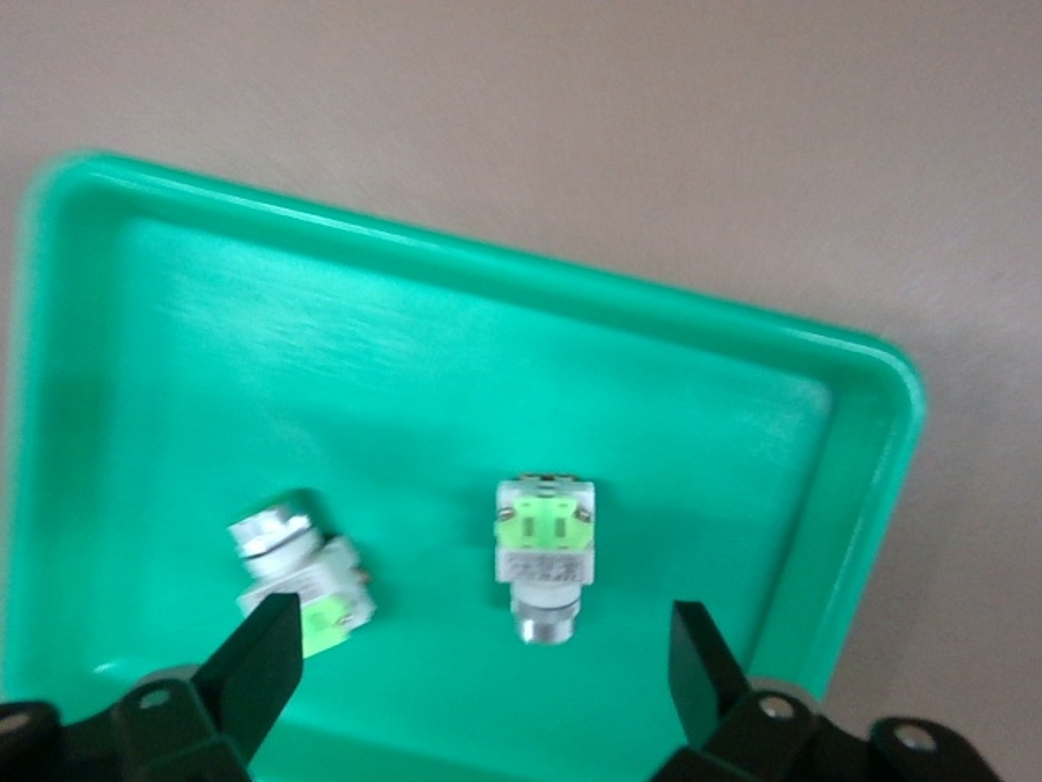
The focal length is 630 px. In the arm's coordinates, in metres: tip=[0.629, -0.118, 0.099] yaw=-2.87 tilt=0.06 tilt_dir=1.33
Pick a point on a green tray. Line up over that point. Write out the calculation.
Green tray: pixel (230, 346)
Where the gripper would land: (505, 535)
Offset right in the image ≈ -0.112 m
Offset up in the image ≈ 0.071 m
Image right, in the arm's axes = (cos(yaw), sin(yaw)) = (cos(-2.87), sin(-2.87)) = (-0.963, -0.268)
Image up, in the arm's axes = (-sin(yaw), cos(yaw)) = (0.268, -0.963)
Move = offset right × image right + offset up × image up = -0.112 × (-0.963, -0.268) + 0.071 × (0.268, -0.963) = (0.127, -0.038) m
New position = tip + move = (0.629, -0.118) + (0.127, -0.038) = (0.756, -0.156) m
Length of the move = √(0.127² + (-0.038)²) = 0.133 m
Lined up already (within 0.02 m)? 0.133 ≥ 0.02, so no
